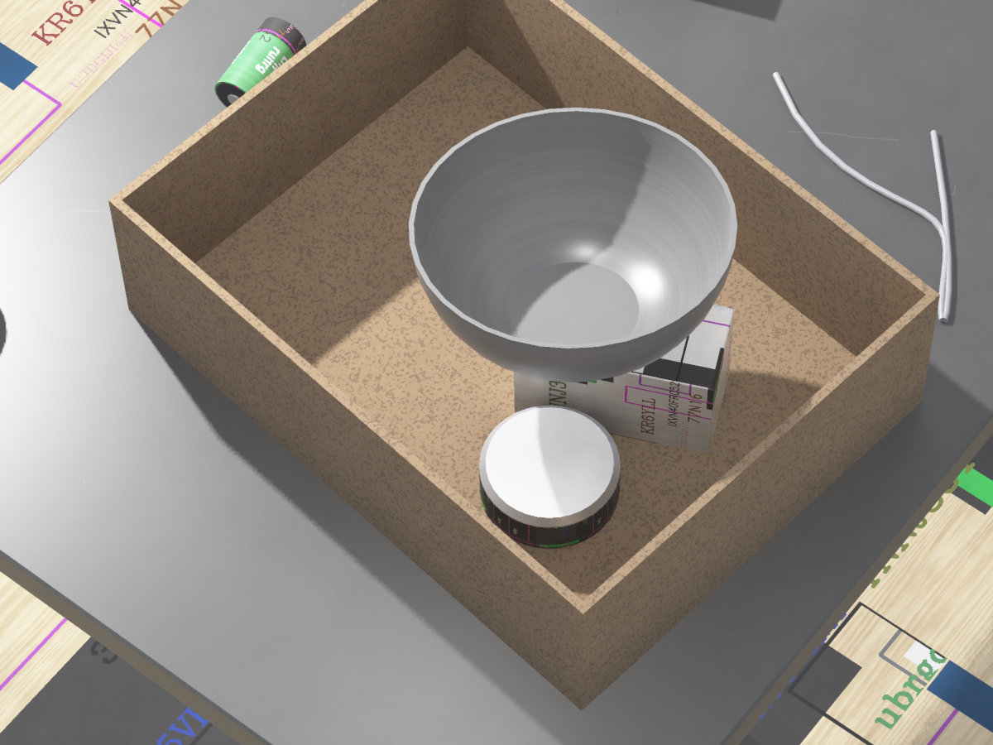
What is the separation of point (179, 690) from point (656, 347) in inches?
13.98

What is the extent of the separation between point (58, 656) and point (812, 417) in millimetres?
1203

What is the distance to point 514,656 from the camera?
208.7cm

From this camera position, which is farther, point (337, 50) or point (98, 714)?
point (98, 714)

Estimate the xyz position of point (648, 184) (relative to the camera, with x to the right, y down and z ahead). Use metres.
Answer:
(0.092, -0.114, 2.128)

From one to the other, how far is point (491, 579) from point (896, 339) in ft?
0.909

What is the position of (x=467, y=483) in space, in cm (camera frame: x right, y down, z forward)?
(-1.7, 6.8, 214.7)

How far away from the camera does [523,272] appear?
6.993ft

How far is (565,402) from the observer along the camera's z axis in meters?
2.145

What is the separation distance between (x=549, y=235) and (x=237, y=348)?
0.201 m

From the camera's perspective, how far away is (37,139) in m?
3.378

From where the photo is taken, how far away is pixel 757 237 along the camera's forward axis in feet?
7.183

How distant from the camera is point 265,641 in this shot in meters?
2.095

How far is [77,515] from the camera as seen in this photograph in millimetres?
2142

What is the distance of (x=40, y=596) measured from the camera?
2.138 m

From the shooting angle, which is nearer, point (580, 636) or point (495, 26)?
point (580, 636)

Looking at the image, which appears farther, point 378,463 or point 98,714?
point 98,714
